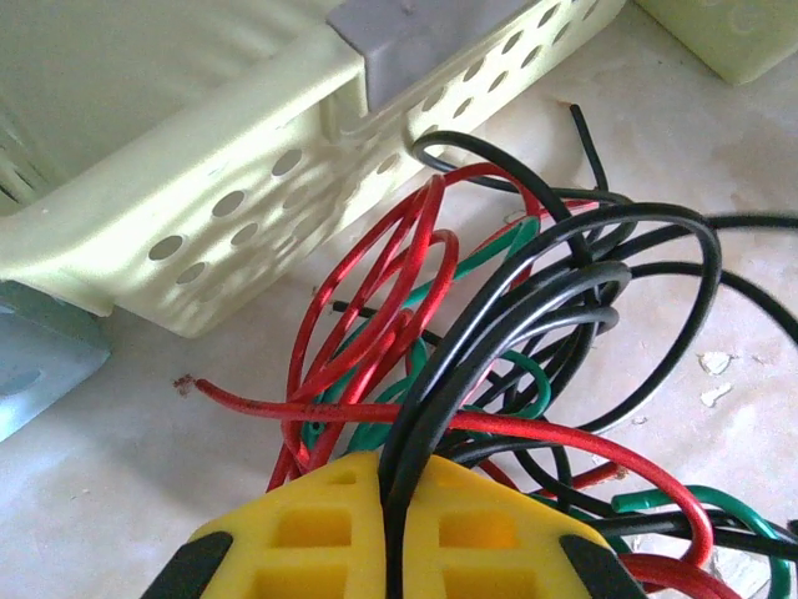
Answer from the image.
Input: Per the end effector's camera, does it need to go up or down to point at the pale yellow perforated plastic basket at x=187, y=175?
Output: Up
Input: How far do I shift left or right to line up with the pale yellow perforated plastic basket at x=187, y=175 (inches)?
Output: 1.1in left
